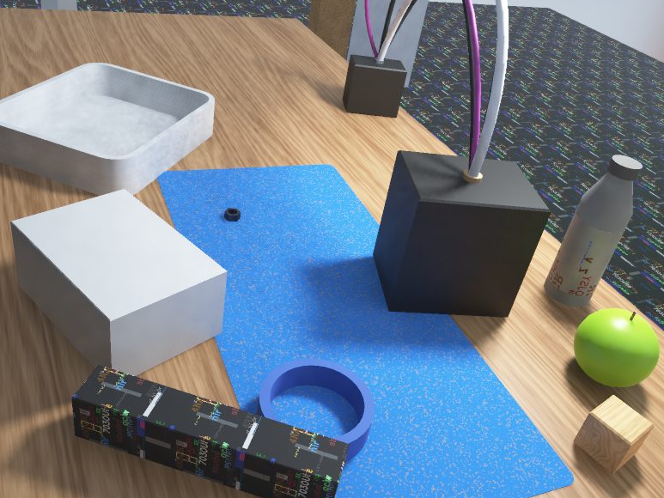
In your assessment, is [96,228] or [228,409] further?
[96,228]

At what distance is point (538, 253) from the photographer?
806 millimetres

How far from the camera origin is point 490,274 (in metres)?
0.65

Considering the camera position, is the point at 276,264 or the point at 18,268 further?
the point at 276,264

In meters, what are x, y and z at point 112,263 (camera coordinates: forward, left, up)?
(0.542, 0.182, -0.012)

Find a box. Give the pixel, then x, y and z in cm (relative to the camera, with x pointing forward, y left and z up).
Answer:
(209, 440), at (45.0, 8.4, -13.1)

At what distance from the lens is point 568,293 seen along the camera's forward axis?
0.72 meters

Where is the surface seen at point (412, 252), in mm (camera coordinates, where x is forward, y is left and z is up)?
(622, -77, -4)

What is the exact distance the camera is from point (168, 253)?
0.56 meters

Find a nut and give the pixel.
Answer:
(232, 215)

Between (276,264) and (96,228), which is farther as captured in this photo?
(276,264)

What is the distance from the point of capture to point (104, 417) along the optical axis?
1.520ft

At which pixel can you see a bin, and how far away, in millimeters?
[101, 125], 889 millimeters

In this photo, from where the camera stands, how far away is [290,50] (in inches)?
50.58

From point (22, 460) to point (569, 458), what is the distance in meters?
0.42

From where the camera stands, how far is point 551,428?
0.57m

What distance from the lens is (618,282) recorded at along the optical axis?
96.19 inches

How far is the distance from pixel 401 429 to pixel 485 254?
19.4cm

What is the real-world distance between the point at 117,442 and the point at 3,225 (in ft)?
1.05

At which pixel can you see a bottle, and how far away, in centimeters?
(593, 234), 67.4 centimeters

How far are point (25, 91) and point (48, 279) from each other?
15.41 inches
